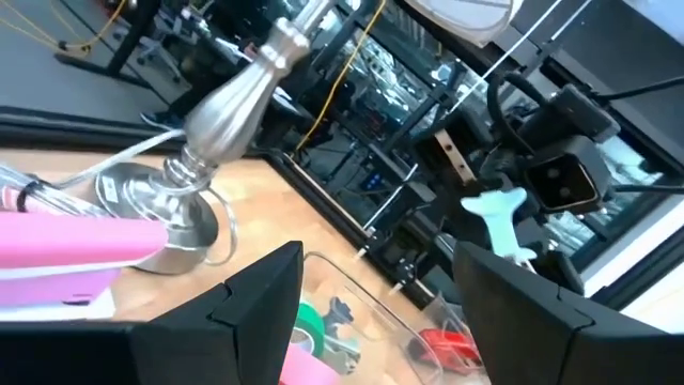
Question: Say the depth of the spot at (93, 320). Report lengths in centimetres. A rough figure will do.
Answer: 24 centimetres.

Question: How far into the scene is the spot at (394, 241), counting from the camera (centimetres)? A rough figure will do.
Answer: 76 centimetres.

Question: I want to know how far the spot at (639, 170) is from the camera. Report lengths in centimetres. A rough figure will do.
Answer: 333 centimetres.

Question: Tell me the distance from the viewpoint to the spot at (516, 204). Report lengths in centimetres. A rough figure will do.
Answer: 26 centimetres.

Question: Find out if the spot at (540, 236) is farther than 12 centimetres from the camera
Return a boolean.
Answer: True

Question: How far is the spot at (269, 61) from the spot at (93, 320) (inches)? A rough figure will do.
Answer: 9 inches.

